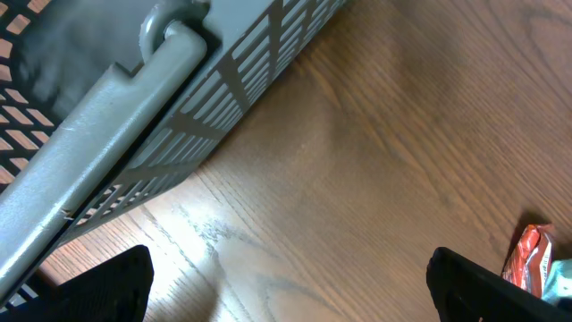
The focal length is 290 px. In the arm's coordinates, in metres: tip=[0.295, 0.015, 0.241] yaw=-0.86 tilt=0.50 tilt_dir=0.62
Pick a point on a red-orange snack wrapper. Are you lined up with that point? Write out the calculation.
Red-orange snack wrapper: at (527, 268)
Where the gripper would land: (276, 199)
Offset right in the picture ≈ 0.285 m
Offset up in the picture ≈ -0.075 m
Picture right, in the arm's axes = (cos(yaw), sin(yaw)) = (cos(-0.86), sin(-0.86)) = (0.652, -0.758)
Picture up, in the arm's axes = (-sin(yaw), cos(yaw)) = (0.758, 0.652)
Move = offset right × picture right + offset up × picture up = 0.285 × (0.652, -0.758) + (-0.075) × (0.758, 0.652) = (0.129, -0.265) m
Goal = tip + move = (0.295, 0.015) + (0.129, -0.265) = (0.424, -0.250) m
Length of the move = √(0.129² + (-0.265)²) = 0.295 m
Lined up (within 0.02 m)? 0.295 ≥ 0.02, so no
